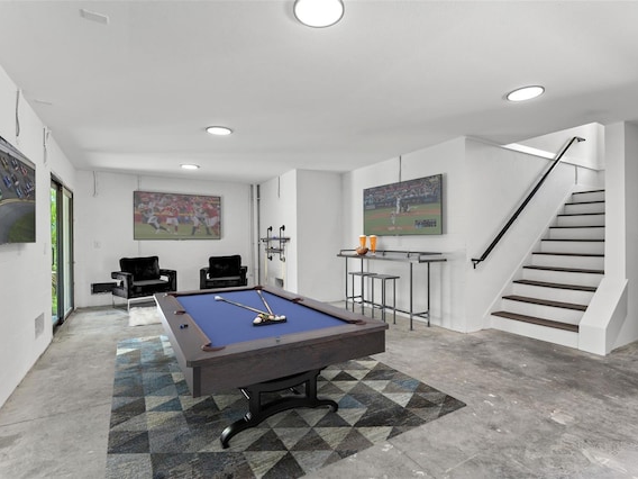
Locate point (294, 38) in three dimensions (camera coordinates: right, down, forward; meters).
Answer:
(-0.14, -1.19, 2.10)

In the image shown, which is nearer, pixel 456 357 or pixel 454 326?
pixel 456 357

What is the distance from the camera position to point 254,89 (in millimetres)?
2849

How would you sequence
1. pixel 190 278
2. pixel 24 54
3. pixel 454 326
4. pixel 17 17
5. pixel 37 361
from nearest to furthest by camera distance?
pixel 17 17
pixel 24 54
pixel 37 361
pixel 454 326
pixel 190 278

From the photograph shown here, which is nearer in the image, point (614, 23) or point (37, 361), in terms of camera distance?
point (614, 23)

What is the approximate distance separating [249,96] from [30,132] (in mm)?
2024

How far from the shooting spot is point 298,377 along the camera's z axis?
2.21m

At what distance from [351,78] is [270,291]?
2060mm

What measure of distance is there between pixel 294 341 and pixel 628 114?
3.95m

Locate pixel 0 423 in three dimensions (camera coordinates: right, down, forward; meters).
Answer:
(-2.02, 1.16, 2.25)

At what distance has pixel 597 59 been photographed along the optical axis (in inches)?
92.7

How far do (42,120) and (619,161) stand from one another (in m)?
5.97

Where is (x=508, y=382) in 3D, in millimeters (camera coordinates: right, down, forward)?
(1504, 1139, 2799)

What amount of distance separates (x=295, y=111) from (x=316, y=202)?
298 centimetres

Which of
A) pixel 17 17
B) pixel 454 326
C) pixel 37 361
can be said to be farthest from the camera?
pixel 454 326

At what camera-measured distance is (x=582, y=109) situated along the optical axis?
3303 millimetres

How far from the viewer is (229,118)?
11.6 ft

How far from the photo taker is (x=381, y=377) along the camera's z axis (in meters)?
2.89

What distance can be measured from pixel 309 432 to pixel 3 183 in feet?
8.40

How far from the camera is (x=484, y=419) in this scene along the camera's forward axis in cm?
223

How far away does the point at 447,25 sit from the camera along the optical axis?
1978 millimetres

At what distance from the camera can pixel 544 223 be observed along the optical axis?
5132 millimetres

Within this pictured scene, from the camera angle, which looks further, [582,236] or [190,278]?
[190,278]
